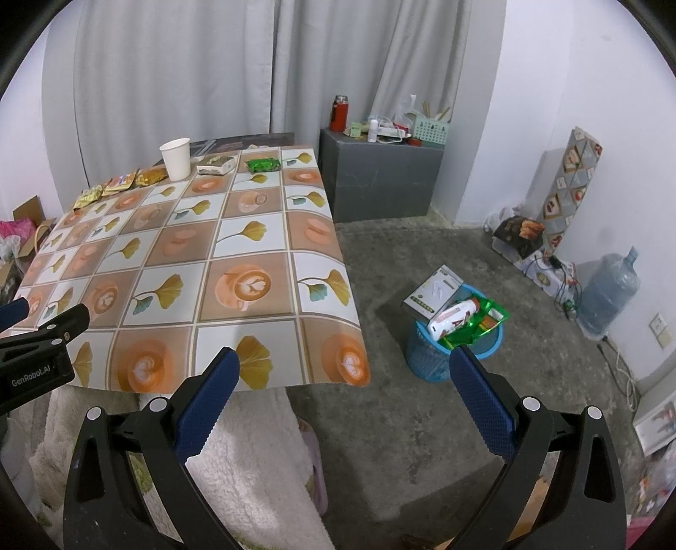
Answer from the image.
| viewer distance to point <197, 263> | 27.6 cm |
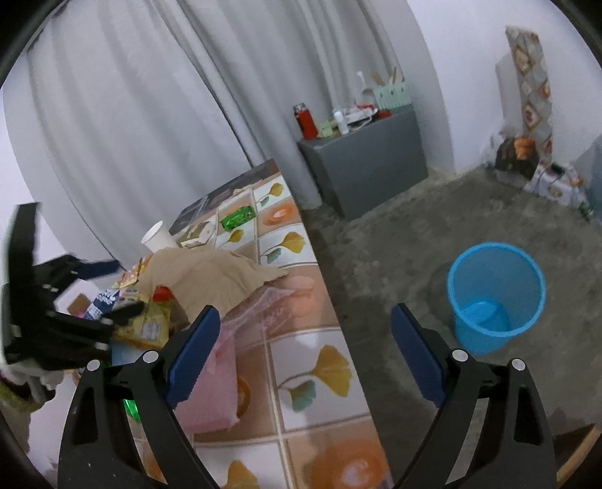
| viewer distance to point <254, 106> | 93.3 cm |
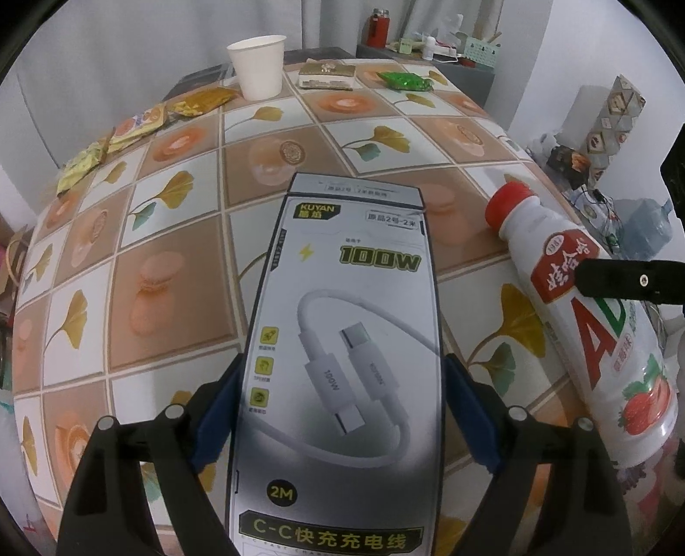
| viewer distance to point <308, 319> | 10.5 cm |
